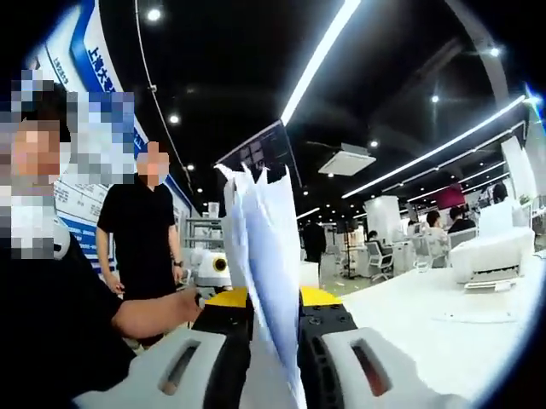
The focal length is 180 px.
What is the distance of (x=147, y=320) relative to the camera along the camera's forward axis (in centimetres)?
23.1

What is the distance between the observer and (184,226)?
4600mm

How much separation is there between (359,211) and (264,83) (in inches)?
183.85

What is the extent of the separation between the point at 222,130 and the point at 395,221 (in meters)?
5.513

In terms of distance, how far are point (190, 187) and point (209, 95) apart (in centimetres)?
322.4

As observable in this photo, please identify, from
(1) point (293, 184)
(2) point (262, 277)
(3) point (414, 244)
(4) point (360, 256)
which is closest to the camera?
(2) point (262, 277)

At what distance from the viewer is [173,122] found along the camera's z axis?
2363 millimetres

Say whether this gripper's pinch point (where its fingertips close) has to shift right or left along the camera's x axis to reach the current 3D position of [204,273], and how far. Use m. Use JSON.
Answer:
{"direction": "left", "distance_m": 0.126}

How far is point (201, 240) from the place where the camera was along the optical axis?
453.6 centimetres

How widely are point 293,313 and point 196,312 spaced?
27.0 cm

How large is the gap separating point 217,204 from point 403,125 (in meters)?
4.857

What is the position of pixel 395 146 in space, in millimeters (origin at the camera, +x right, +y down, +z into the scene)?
(2536, -1276, 2955)

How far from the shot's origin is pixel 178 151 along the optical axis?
313.6cm

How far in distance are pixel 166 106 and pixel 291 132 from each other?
6.814 ft

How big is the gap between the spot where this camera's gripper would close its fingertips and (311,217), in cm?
515.3

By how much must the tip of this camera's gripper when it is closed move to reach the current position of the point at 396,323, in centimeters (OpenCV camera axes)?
(31.2, 25.1, 18.7)

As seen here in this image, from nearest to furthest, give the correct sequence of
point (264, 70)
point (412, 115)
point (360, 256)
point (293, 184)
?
point (293, 184)
point (264, 70)
point (412, 115)
point (360, 256)

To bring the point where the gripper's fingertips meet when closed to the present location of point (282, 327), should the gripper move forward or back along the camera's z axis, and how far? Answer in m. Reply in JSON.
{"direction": "back", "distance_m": 0.053}

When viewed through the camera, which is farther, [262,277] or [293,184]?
[293,184]

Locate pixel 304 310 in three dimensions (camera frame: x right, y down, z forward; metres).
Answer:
(0.015, 0.052, 0.079)

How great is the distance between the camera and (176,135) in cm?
268.9

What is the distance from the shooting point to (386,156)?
131.81 inches

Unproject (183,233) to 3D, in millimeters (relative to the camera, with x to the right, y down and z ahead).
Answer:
(-2464, 732, 4489)

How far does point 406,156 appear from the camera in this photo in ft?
10.603

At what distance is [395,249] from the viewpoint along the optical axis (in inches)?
112.61

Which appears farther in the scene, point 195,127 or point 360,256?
point 360,256
